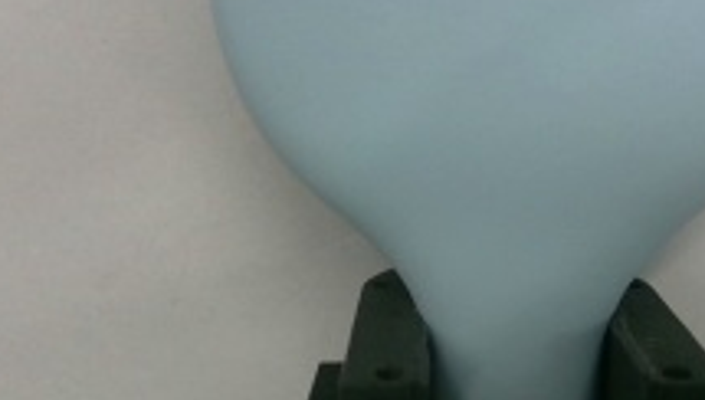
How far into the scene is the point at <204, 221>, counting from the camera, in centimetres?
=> I'd say 12.1 centimetres.
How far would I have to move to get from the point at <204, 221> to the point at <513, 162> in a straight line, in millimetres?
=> Close to 65 millimetres.
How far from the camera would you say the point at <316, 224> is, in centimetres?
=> Somewhere near 11.9 centimetres.
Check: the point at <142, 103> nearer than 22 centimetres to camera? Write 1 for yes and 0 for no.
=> 1
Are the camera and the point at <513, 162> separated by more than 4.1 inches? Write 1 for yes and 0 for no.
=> 0
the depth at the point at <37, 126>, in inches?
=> Close to 5.0 inches.
